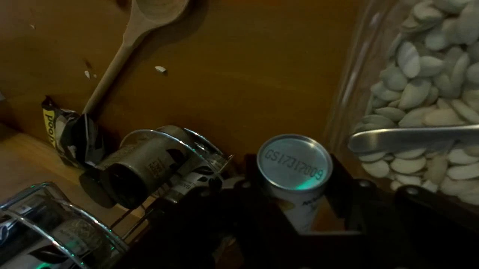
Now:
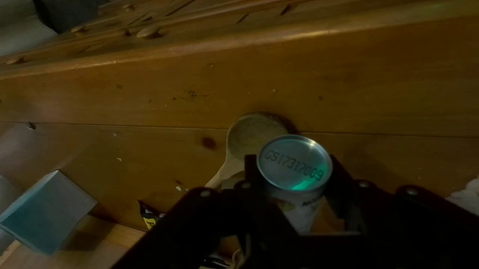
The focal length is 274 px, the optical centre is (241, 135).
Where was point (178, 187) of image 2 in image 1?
[86, 72]
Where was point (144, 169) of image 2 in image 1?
[55, 43]
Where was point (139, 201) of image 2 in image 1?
[46, 96]
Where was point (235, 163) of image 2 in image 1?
[139, 18]
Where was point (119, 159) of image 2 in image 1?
[32, 26]
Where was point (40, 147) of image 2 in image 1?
out of view
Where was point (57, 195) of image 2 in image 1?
out of view
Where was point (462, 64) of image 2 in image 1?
out of view
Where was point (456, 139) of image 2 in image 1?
out of view
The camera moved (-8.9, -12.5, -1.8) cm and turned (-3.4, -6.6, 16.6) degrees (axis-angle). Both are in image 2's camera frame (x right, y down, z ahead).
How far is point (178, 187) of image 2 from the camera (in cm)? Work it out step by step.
Same point in image 1: (86, 72)
Lens distortion: small
Corrected for the turn = (86, 72) rotated by (3.4, 6.6, -16.6) degrees = (111, 100)
Disparity in y = 100 - 187 = -87 px
Pixels from centre = 100 - 135 = -35 px
Depth = (focal length * move down - pixels from centre * move ahead) / disparity = (274 * (-12.5) - (-35) * (-1.8)) / (-87) = (-3425 - 63) / (-87) = -3488 / (-87) = 40.1 cm
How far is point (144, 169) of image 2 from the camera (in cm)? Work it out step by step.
Same point in image 1: (55, 43)
Lens distortion: small
Corrected for the turn = (55, 43) rotated by (3.4, 6.6, -16.6) degrees = (76, 82)
Disparity in y = 82 - 169 = -87 px
Pixels from centre = 82 - 135 = -53 px
Depth = (focal length * move down - pixels from centre * move ahead) / disparity = (274 * (-12.5) - (-53) * (-1.8)) / (-87) = (-3425 - 95.4) / (-87) = -3520.4 / (-87) = 40.5 cm
